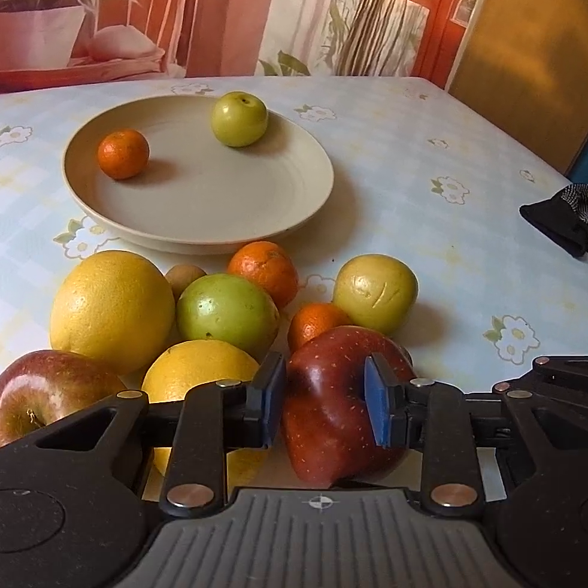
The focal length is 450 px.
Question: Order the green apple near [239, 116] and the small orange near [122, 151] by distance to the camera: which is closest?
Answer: small orange

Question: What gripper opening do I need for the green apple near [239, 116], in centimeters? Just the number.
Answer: 5

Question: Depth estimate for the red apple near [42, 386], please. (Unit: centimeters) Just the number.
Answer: 13

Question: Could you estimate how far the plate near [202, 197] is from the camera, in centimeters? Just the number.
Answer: 31

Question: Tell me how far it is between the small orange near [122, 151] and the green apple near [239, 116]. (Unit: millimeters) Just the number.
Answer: 101

